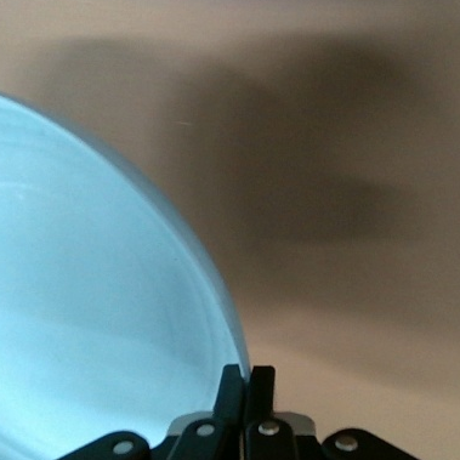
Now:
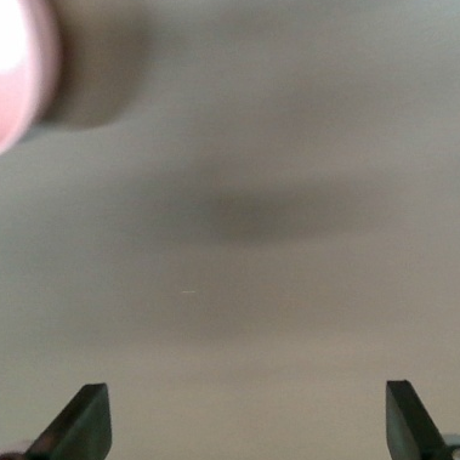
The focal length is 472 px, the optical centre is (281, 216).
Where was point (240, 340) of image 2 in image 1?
[259, 217]
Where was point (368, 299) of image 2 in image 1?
out of view
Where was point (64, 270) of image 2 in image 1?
[45, 68]
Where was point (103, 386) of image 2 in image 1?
on the gripper
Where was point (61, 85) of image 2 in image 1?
out of view
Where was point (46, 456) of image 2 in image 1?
on the gripper
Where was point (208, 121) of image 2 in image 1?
out of view
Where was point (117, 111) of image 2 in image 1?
out of view
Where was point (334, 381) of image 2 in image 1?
[379, 308]
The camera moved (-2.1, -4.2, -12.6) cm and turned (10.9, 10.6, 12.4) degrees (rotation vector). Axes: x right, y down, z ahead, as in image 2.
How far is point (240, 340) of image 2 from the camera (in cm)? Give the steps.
In image 1: (259, 217)
Lens distortion: small
Without the rotation = (259, 217) rotated by (-10.9, -10.6, -12.4) degrees = (180, 323)
Disparity in x = 180 − 240 = -60 px
Pixels from centre = 180 − 281 = -101 px
Depth = (focal length × move right − pixels from centre × move ahead) ÷ disparity = (472 × (-2.1) − (-101) × (-12.6)) ÷ (-60) = (-991.2 − 1272.6) ÷ (-60) = -2263.8 ÷ (-60) = 37.7 cm
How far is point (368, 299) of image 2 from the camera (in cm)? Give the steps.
In image 1: out of view, so can't triangulate
Depth ≈ 33.6 cm
